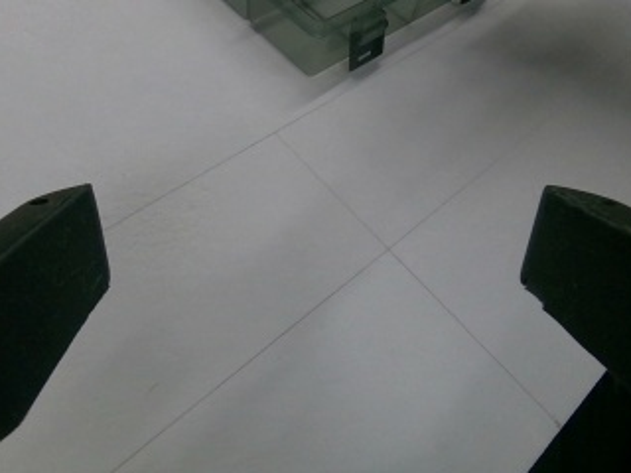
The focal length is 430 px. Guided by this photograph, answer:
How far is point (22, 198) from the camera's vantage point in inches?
7.93

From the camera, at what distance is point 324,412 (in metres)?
0.180

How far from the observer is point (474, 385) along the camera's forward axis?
19.6cm

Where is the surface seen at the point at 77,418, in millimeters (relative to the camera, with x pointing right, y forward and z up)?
(-95, 163, -73)

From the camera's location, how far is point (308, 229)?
219 mm

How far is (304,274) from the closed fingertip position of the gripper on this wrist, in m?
0.102

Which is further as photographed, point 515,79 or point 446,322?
point 515,79

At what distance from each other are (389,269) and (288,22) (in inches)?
6.09

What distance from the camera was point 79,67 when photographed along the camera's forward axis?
24.6cm

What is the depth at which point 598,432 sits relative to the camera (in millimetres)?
194

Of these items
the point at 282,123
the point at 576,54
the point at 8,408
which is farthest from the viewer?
the point at 576,54

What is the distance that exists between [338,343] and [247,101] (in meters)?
0.151

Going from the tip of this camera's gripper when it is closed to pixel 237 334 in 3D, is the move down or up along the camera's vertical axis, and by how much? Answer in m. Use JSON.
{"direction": "down", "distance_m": 0.048}

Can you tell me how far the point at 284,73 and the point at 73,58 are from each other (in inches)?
5.07

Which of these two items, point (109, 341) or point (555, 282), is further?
point (109, 341)

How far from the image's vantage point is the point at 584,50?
32.2 centimetres

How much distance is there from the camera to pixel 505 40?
12.39 inches

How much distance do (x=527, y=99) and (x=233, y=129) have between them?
0.193 m

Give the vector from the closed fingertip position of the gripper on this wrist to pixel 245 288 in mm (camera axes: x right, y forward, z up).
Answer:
(-30, 92, -29)

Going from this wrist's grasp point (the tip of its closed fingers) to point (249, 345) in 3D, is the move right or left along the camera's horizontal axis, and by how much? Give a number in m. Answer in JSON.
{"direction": "left", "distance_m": 0.027}

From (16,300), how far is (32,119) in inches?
8.24

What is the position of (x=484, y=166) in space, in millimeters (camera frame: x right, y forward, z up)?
(98, 257, 41)

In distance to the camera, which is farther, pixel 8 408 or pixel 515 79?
pixel 515 79

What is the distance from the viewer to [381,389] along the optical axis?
18.9cm

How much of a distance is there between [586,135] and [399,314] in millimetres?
182

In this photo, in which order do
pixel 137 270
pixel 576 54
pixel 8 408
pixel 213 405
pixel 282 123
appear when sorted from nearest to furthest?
pixel 8 408 < pixel 213 405 < pixel 137 270 < pixel 282 123 < pixel 576 54

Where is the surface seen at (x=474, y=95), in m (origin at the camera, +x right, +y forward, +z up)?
(0.102, 0.283, 0.091)
